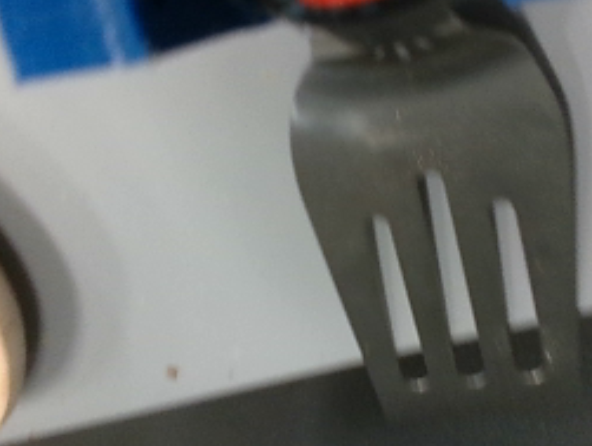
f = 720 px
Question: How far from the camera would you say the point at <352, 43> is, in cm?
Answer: 9.9 cm

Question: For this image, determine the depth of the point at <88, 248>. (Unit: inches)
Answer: 5.5 in

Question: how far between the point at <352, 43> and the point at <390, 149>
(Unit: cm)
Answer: 1.8 cm

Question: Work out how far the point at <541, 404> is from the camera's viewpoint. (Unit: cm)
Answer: 14.9 cm

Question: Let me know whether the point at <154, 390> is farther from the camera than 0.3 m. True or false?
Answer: false

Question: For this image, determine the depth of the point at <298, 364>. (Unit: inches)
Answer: 6.0 in

